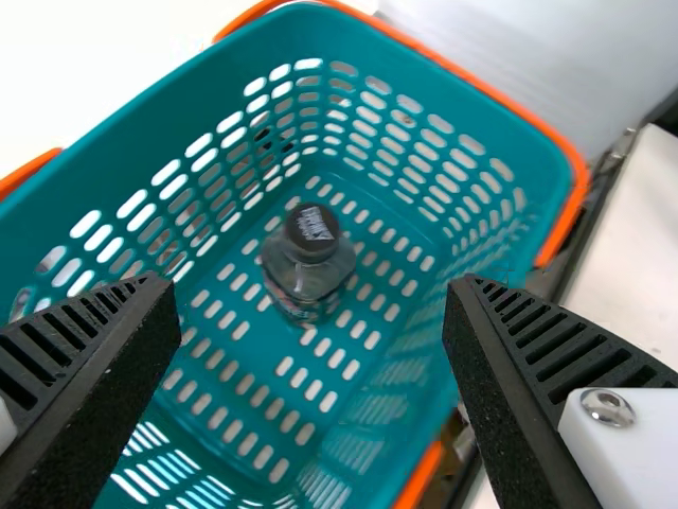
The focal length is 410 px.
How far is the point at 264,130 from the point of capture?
387mm

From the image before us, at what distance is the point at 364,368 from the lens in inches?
16.07

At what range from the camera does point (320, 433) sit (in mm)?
379

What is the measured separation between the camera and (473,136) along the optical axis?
35.9 cm

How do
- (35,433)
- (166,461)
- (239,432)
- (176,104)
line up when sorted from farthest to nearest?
1. (239,432)
2. (166,461)
3. (176,104)
4. (35,433)

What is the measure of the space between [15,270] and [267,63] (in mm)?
232

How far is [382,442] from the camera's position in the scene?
0.775 feet

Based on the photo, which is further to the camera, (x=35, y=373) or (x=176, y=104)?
(x=176, y=104)

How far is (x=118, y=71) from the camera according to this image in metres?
0.49

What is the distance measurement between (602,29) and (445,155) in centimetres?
32.2

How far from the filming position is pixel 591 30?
522 millimetres

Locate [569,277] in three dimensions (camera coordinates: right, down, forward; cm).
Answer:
(18.5, 2.3, 32.9)

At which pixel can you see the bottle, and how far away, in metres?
(307,260), 0.278 metres

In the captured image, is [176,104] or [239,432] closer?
[176,104]

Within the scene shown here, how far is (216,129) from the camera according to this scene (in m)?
0.33

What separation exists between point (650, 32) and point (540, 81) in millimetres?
139

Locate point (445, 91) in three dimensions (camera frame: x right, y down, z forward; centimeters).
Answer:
(9.0, -13.2, 34.7)

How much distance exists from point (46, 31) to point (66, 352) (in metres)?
0.59
